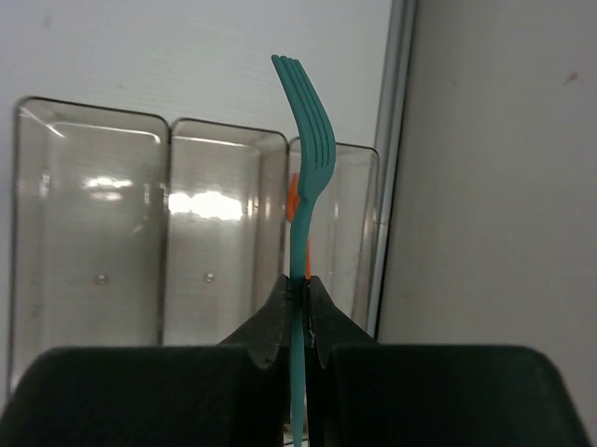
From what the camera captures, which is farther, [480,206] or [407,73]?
[407,73]

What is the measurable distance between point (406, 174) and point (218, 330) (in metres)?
0.245

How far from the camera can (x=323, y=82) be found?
0.323 metres

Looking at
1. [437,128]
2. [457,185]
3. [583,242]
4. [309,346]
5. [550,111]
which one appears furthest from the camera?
[437,128]

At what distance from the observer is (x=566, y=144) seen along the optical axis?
25.0 centimetres

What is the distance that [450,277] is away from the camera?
333mm

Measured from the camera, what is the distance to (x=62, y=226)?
253 millimetres

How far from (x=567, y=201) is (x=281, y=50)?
0.245 metres

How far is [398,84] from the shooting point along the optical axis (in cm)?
36.0

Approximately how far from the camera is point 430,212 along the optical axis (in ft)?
1.181

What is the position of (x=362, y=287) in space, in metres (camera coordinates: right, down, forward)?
(0.058, 0.060, 0.358)

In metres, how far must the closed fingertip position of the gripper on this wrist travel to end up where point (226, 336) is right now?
0.181

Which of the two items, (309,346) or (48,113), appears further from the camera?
(48,113)

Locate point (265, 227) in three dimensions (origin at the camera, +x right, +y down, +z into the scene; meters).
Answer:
(-0.032, 0.001, 0.311)

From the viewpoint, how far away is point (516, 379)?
0.032 m

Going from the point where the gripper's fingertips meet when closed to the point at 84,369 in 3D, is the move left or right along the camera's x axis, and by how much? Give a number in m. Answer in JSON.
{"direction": "left", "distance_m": 0.018}

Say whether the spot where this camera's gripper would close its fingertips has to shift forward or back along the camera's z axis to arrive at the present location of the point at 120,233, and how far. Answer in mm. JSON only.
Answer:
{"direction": "forward", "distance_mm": 119}

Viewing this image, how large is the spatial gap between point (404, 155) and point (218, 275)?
0.753ft

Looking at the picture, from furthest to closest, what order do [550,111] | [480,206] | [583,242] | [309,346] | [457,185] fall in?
[457,185] → [480,206] → [550,111] → [583,242] → [309,346]

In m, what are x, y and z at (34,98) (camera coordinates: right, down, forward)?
(-0.178, -0.085, 0.240)

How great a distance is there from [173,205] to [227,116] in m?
0.082

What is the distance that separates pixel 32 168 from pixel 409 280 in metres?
0.335

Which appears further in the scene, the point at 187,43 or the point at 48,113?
the point at 187,43

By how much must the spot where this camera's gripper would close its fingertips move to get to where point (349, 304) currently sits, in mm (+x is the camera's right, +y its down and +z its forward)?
(46, 52, 203)

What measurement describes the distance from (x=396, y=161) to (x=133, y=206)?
261mm

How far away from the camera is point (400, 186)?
15.65 inches

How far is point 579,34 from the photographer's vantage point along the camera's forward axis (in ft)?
0.812
